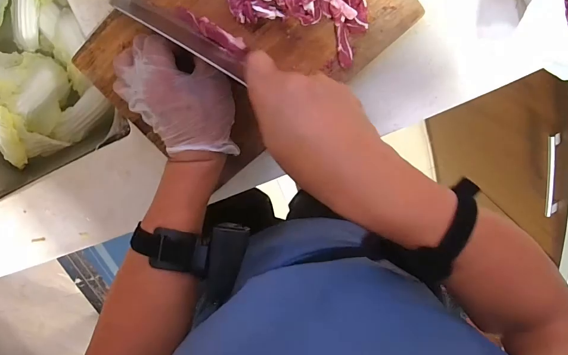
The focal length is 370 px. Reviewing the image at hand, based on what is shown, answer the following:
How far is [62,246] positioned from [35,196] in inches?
3.33

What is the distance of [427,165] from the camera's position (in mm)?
1415

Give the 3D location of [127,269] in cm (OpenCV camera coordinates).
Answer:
(-13.7, 8.4, 29.9)

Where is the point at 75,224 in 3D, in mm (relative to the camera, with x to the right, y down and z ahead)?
(-272, 63, 425)

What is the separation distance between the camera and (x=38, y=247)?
43.2 cm

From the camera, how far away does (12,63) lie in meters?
0.40

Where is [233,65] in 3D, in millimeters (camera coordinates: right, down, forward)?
(-44, -102, 323)

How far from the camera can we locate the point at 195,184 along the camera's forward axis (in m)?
0.32

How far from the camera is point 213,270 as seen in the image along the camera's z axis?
1.052ft

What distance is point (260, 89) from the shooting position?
274 millimetres

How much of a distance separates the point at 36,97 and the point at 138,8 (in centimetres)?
25.2

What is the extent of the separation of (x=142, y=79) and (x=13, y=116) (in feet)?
0.99

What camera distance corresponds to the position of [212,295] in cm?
32.0

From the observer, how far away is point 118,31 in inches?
12.74

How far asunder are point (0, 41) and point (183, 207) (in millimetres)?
398

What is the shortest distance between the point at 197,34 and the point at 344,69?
15.1 cm

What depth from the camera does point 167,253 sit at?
0.30 metres
